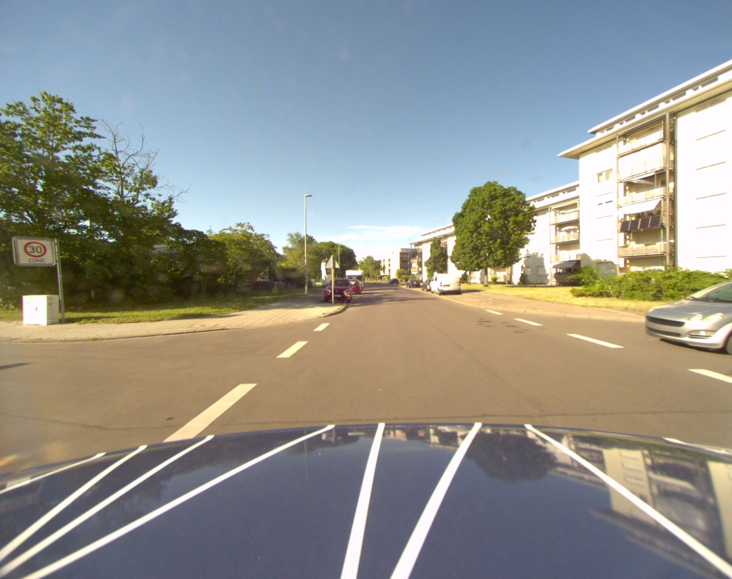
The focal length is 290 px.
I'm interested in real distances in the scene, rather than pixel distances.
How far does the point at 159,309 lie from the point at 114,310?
2038 millimetres

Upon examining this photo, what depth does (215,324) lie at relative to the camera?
10729 mm

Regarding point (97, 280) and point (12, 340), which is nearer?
point (12, 340)

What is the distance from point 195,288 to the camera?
2066cm

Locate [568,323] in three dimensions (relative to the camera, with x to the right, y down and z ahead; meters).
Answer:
(6.51, 1.07, 8.82)

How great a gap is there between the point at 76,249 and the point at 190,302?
21.8ft

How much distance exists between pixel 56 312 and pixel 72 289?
983 cm

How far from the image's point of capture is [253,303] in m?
17.7

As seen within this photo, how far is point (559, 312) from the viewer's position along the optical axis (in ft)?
35.9

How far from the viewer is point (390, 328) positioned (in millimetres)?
9318

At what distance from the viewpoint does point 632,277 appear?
13.6m

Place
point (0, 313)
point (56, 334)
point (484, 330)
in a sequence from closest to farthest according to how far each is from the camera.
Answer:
point (484, 330) < point (56, 334) < point (0, 313)

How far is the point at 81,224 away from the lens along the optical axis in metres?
15.0

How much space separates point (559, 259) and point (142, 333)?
45766mm

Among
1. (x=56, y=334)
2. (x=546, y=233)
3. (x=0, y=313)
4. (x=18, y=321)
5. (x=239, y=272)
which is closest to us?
(x=56, y=334)

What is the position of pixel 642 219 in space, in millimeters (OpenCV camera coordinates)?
(28456, -7145, 27497)

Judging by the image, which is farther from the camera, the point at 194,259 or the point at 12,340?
the point at 194,259

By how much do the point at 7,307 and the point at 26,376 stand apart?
1448cm

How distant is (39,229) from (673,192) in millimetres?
47172

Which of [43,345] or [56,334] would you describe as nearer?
[43,345]

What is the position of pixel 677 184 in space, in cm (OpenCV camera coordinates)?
(3053, -1023, 2589)

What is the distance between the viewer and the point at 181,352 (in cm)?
710

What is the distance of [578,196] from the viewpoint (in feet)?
122
